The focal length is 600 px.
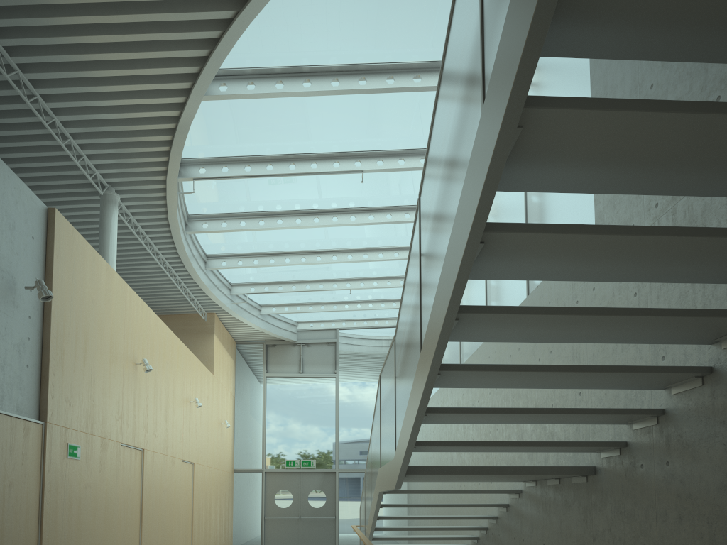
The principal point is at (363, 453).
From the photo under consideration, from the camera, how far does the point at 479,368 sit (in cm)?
320

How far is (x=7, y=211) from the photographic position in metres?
5.04

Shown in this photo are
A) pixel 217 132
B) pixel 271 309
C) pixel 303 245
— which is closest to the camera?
pixel 217 132

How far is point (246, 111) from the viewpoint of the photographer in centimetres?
711

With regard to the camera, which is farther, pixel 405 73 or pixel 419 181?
pixel 419 181

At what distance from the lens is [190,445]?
11.3 meters

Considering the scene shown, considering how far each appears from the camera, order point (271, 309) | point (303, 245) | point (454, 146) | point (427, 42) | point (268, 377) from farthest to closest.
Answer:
point (268, 377) → point (271, 309) → point (303, 245) → point (427, 42) → point (454, 146)

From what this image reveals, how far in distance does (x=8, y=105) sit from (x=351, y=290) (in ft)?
29.0

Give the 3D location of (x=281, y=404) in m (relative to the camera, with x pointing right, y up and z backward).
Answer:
(-2.24, 1.34, -16.48)

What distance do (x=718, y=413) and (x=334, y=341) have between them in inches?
552

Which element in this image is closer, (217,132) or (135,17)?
(135,17)

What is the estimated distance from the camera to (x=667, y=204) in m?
3.71

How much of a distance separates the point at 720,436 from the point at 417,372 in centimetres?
165

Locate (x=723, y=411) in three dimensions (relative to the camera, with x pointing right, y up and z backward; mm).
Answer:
(1893, 216, -3168)

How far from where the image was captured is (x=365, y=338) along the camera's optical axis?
55.0 feet

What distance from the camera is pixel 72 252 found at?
614cm

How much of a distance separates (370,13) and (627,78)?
283cm

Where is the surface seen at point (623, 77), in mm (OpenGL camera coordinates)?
(1842, 2657, -4269)

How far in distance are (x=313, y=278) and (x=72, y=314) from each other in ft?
25.1

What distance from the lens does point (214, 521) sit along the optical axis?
13.6 metres

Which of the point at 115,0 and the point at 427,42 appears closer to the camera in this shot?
the point at 115,0

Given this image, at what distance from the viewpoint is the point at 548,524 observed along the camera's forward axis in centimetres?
573

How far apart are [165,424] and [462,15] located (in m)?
8.10
